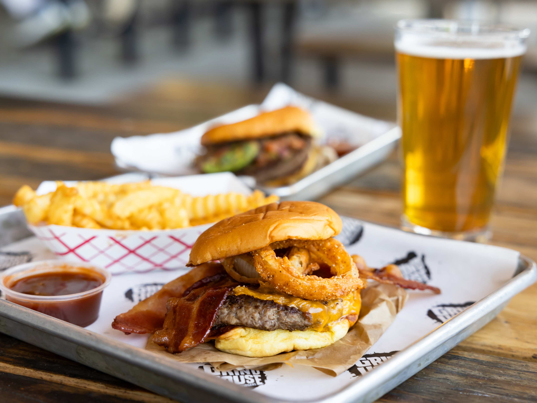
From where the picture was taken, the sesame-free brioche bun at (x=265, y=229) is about 562 mm away.
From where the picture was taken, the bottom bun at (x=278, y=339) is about 560 mm away.
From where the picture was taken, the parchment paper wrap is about 554 mm away.
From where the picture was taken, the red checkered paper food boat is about 662 mm away.
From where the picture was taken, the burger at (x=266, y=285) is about 570 mm away.
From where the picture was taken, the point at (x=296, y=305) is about 565 mm away.
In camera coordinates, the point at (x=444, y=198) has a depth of 748 mm.
